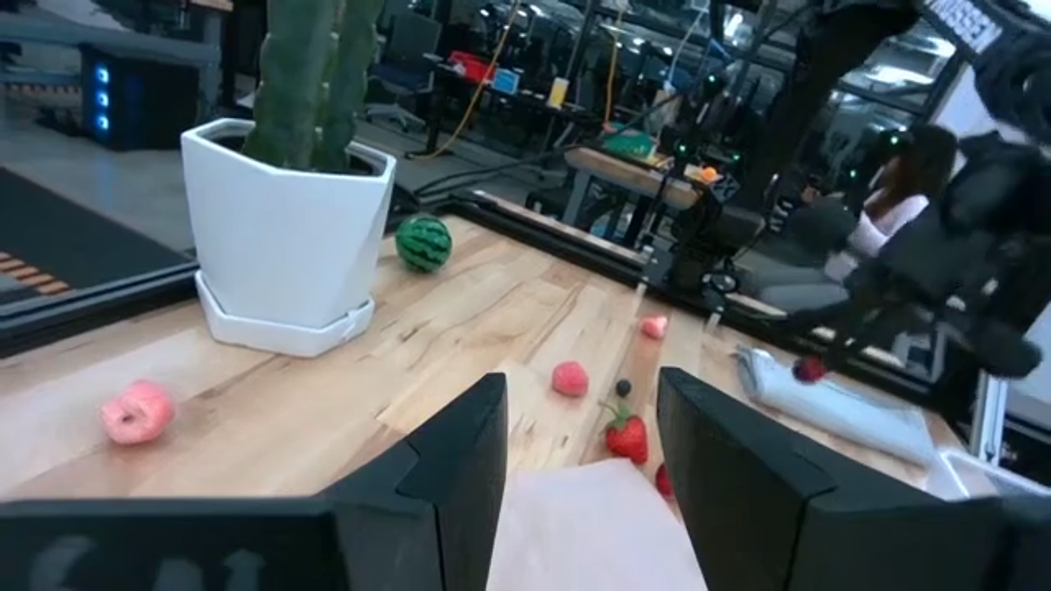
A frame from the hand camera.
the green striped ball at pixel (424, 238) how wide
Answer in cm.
5.8 centimetres.
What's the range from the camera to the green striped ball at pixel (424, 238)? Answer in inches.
22.5 inches.
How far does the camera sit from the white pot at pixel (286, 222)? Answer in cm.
34.0 centimetres.
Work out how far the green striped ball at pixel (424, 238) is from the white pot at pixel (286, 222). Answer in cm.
23.5 centimetres.
